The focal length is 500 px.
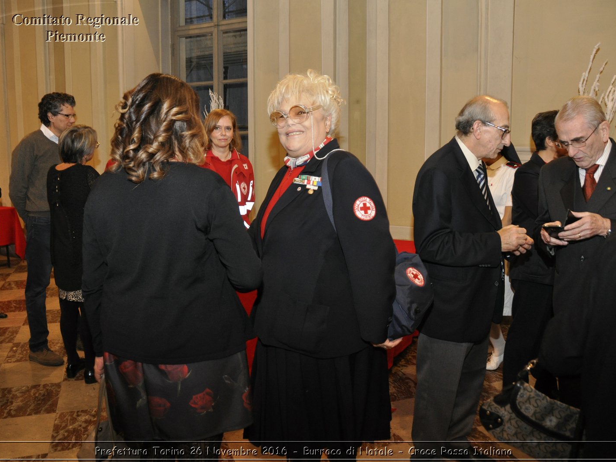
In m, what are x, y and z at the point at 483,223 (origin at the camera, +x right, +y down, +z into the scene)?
(0.78, -0.03, 2.24)

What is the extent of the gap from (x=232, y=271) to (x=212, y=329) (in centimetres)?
20

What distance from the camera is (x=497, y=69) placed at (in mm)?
4407

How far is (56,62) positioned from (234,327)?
6627mm

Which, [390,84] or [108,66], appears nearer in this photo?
[390,84]

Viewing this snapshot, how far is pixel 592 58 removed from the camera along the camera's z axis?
4166 millimetres

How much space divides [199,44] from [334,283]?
18.9ft

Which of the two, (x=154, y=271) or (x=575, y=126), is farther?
(x=575, y=126)

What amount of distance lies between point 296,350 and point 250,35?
4.53 metres

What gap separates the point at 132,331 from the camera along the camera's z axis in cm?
161

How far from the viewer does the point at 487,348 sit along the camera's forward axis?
240cm

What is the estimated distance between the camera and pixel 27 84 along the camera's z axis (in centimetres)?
713

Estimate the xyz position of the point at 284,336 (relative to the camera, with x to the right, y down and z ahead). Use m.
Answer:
(-0.08, 0.38, 1.80)

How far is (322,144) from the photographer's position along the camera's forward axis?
6.21 ft

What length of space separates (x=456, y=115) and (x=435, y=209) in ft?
9.11

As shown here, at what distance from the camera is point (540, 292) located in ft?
8.96

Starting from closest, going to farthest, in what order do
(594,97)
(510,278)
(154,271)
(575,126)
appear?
1. (154,271)
2. (575,126)
3. (510,278)
4. (594,97)

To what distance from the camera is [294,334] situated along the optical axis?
5.83 ft

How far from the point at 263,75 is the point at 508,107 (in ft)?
8.48

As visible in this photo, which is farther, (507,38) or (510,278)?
(507,38)

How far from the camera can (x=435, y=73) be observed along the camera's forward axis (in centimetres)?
461

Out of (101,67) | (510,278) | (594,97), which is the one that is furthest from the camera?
(101,67)

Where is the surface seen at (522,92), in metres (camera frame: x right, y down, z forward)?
(1.89, -1.22, 4.45)
